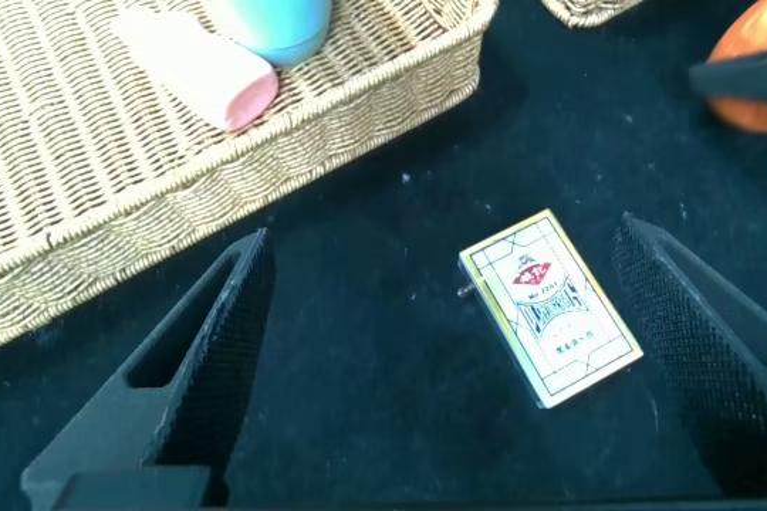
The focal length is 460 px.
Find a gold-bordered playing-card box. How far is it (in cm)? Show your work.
Position in the image: (568, 339)
Edge pixels: (507, 228), (593, 383)
Span in the image = sqrt((593 - 507)^2 + (383 - 228)^2) = 177 px
True span: about 9.6 cm
Depth = focal length * true span / span in the image = 460 * 9.6 / 177 = 24.9 cm
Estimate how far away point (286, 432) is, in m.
0.254
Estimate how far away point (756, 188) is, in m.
0.293
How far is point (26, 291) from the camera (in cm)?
24.7
